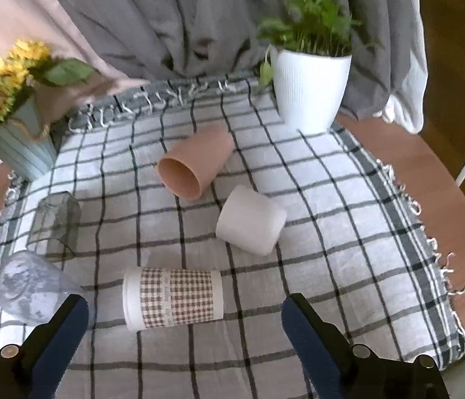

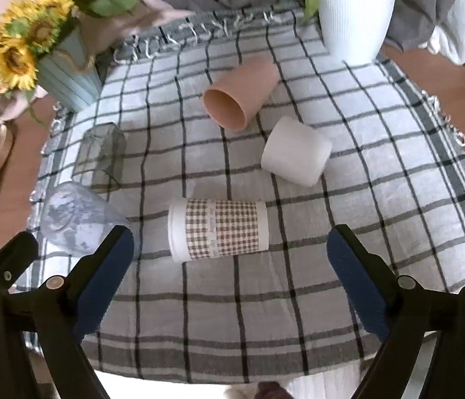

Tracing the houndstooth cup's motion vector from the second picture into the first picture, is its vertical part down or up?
down
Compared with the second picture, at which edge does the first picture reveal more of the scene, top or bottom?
top
